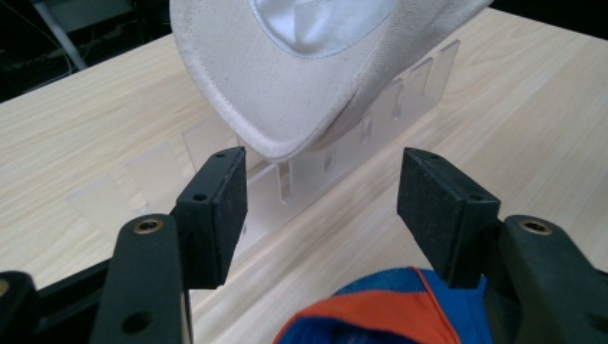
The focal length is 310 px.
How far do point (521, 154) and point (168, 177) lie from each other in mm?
286

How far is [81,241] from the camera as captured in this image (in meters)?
0.24

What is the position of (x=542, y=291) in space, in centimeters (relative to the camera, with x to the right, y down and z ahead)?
(4.2, 2.1, 5.4)

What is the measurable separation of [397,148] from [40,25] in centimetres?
166.5

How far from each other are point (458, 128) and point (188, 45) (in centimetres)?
24.0

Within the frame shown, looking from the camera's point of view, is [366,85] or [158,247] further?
[366,85]

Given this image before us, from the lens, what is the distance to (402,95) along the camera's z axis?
243 mm

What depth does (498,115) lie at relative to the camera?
11.72 inches

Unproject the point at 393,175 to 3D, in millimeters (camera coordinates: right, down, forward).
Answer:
(74, 3, 259)

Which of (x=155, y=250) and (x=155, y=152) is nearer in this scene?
(x=155, y=250)

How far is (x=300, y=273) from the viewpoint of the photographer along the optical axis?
0.693 feet

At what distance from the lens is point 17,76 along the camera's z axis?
1.42 meters

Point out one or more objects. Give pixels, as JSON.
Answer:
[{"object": "brim", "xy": [277, 132]}]

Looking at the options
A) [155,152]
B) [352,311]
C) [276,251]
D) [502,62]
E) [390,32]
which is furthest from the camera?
[502,62]

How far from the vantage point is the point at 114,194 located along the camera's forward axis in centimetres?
19.5

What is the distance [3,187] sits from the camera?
0.28m

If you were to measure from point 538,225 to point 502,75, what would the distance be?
0.33 metres

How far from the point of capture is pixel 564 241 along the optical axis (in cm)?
6.6
